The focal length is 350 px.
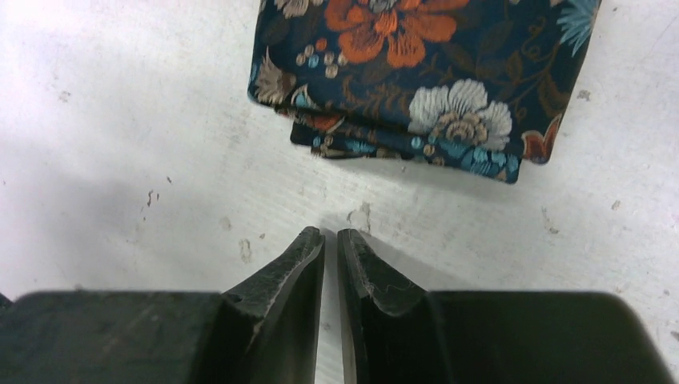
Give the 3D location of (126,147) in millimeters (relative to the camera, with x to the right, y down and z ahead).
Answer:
(-114, -24, 187)

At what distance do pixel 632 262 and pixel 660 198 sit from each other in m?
0.024

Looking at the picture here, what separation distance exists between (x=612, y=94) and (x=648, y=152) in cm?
2.3

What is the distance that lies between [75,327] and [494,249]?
0.135 m

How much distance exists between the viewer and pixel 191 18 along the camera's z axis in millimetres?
170

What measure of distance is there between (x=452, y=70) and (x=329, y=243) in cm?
9.5

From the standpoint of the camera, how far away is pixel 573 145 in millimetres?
125

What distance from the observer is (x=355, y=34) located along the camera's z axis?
0.084 meters

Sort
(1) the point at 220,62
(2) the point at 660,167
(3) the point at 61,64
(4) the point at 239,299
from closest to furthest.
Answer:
(4) the point at 239,299 → (2) the point at 660,167 → (1) the point at 220,62 → (3) the point at 61,64

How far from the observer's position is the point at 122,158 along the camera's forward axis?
188 mm

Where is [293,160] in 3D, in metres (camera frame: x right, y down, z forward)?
(-0.020, -0.014, 0.158)

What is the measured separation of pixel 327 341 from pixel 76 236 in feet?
0.527

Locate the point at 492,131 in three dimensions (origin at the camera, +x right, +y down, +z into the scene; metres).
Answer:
(0.038, -0.015, 0.085)

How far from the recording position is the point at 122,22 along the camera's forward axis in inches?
7.22

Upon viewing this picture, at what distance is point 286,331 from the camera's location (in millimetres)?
66

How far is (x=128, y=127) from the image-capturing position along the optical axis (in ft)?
0.610

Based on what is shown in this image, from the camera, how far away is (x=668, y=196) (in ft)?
0.387

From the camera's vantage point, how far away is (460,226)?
0.454 ft

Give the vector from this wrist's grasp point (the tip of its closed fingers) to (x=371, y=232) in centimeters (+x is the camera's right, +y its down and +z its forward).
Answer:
(1.8, -0.1, 0.0)

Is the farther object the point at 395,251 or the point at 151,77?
the point at 151,77

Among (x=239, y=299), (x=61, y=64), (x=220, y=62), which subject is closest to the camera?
(x=239, y=299)

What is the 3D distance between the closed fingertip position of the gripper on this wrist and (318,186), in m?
0.022

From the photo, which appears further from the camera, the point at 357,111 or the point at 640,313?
the point at 640,313

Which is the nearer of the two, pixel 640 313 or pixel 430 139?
pixel 430 139

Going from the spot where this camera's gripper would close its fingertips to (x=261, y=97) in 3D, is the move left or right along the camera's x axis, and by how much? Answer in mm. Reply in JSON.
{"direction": "left", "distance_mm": 18}

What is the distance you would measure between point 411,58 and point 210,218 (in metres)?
0.130

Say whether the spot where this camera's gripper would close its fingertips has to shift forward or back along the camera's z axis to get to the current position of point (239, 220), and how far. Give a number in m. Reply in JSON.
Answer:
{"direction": "forward", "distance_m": 0.019}
